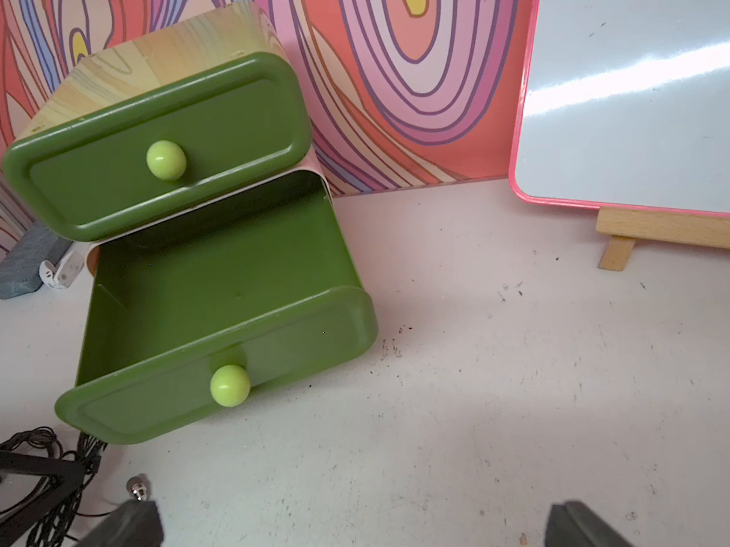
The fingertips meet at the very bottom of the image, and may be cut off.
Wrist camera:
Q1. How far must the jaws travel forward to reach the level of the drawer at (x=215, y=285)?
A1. 0.262 metres

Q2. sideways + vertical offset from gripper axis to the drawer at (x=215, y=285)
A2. left: 0.132 metres, down: 0.066 metres

